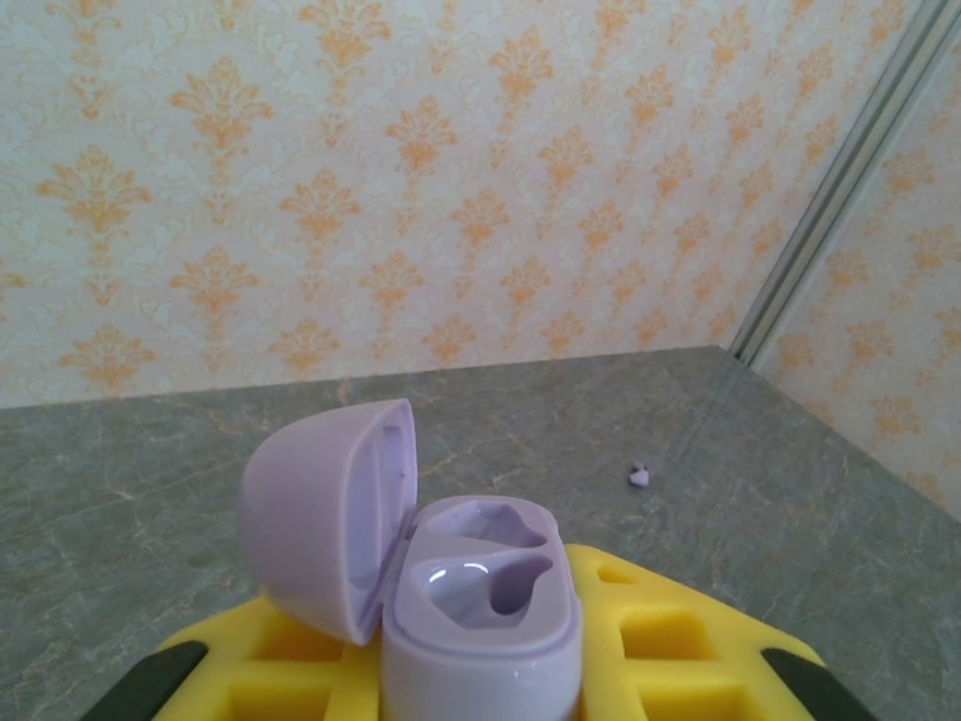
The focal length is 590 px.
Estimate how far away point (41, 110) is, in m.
0.331
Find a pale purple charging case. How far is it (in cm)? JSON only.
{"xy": [469, 585], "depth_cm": 7.1}
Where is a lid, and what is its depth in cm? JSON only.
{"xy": [328, 488], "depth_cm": 5.9}
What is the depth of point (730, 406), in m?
0.684
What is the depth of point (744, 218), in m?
0.696
